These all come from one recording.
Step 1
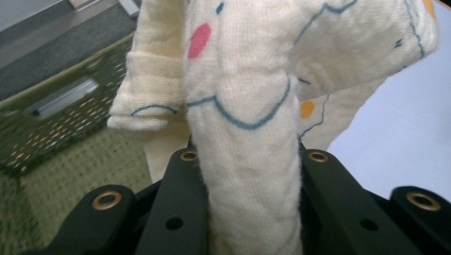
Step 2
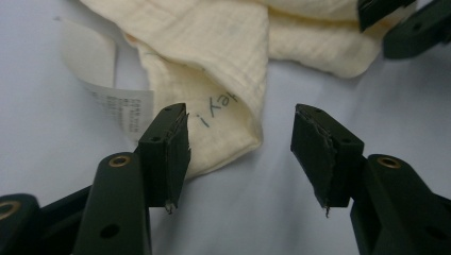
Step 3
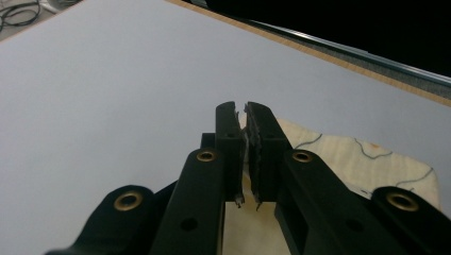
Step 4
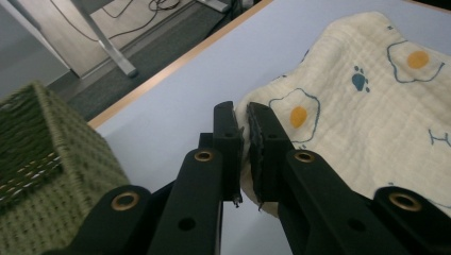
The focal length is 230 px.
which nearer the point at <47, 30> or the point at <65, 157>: The point at <65, 157>
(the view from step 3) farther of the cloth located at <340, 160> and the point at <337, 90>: The point at <337, 90>
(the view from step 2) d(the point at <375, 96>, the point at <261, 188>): 0.106 metres
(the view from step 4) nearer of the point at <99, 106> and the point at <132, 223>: The point at <132, 223>
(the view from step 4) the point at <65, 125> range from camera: 0.212 metres
